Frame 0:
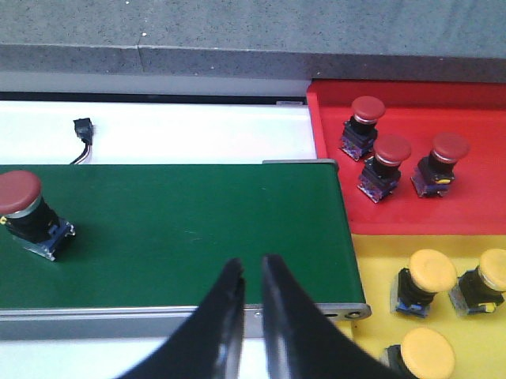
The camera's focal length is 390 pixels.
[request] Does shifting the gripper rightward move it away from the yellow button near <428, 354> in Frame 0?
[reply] nope
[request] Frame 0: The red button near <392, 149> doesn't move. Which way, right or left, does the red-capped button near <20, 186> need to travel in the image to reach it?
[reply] right
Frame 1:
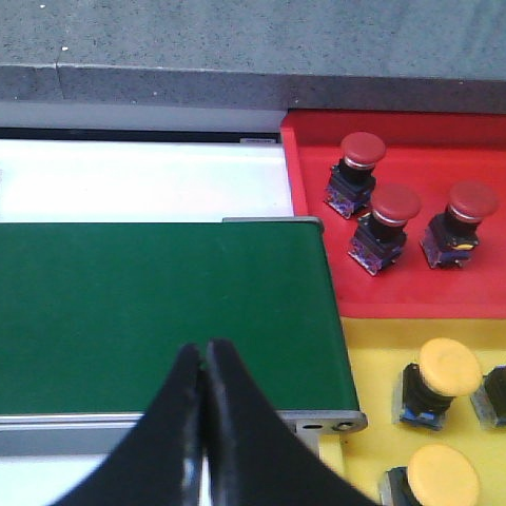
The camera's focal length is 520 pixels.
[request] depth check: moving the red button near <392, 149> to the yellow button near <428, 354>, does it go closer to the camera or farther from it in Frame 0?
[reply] closer
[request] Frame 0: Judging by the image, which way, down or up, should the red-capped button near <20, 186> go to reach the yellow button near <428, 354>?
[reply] down
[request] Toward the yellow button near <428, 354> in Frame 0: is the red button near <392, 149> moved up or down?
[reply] down
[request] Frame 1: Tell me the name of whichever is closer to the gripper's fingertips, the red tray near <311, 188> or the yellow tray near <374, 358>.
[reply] the yellow tray
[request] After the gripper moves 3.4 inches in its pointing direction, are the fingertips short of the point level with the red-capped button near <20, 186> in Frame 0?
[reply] yep
